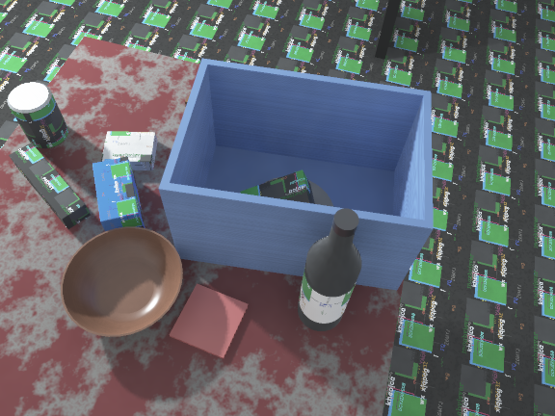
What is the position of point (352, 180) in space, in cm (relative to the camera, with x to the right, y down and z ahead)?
(14.5, -5.3, 100.6)

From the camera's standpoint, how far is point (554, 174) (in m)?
1.994

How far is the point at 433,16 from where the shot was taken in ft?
8.057

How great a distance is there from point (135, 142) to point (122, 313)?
1.078 ft

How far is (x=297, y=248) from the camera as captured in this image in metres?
0.818

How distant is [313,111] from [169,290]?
1.272 ft

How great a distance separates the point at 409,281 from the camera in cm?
174.4

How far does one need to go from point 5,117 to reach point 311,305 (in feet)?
5.699

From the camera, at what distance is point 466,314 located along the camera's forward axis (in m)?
1.691

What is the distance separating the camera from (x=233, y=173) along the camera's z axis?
1.004 meters

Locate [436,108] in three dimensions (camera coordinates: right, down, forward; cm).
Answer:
(66.9, -41.8, 215.1)

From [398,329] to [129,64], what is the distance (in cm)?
111.8

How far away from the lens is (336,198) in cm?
98.3

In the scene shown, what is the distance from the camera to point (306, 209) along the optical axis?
71.6 centimetres

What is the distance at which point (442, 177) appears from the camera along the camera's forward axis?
196.8cm

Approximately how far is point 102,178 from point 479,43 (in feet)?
6.713

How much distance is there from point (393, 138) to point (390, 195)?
0.117m

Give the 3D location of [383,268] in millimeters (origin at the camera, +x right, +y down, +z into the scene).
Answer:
(168, 96, 831)
